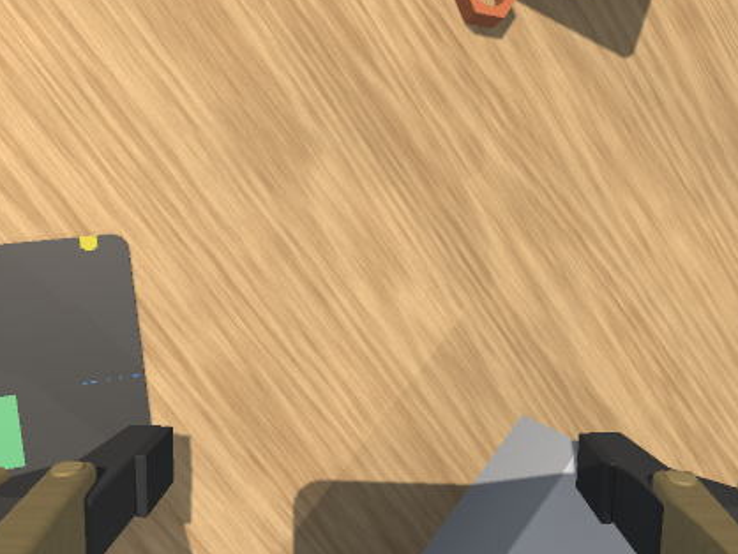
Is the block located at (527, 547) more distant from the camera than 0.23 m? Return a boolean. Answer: False
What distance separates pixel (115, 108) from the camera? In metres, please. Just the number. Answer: 0.126
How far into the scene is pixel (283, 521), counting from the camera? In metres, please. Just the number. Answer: 0.136
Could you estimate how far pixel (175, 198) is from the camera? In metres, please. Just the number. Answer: 0.129
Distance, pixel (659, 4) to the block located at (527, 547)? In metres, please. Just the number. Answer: 0.143
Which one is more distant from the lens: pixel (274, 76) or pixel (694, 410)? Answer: pixel (694, 410)
